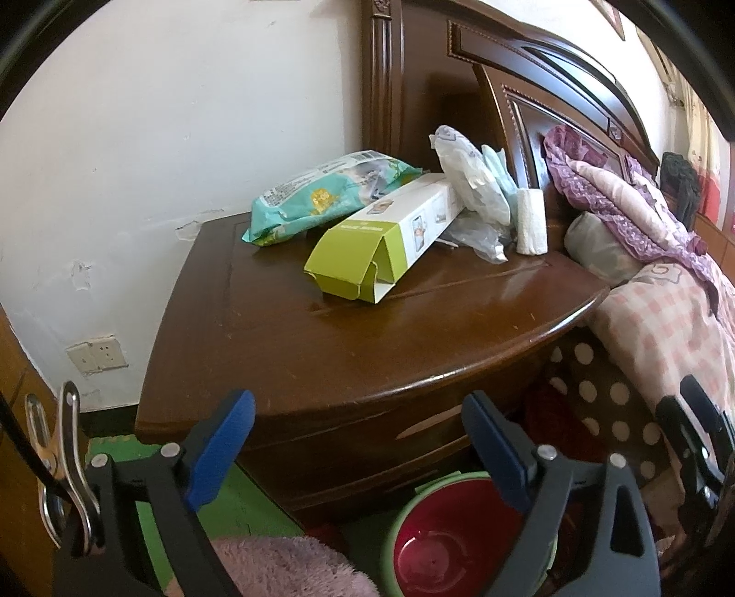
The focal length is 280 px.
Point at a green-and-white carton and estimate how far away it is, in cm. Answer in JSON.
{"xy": [361, 257], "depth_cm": 18.1}
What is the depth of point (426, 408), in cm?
23.2
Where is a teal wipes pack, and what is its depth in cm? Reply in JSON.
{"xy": [338, 187], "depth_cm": 27.8}
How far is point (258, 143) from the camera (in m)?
0.372
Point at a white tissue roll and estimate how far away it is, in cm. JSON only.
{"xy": [532, 210], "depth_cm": 25.6}
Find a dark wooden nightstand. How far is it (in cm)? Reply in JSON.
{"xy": [358, 388], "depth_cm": 14.0}
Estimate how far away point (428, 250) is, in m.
0.275
